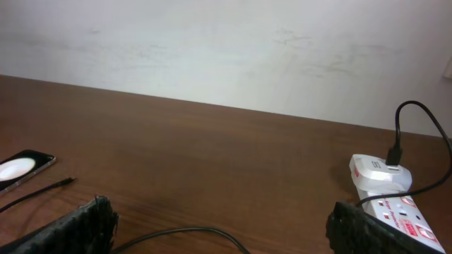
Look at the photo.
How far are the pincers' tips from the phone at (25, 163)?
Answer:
roughly 442 millimeters
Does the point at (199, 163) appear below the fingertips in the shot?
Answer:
no
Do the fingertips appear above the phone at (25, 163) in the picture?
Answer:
no
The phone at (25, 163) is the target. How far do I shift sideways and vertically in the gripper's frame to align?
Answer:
336 millimeters to the left / 145 millimeters down
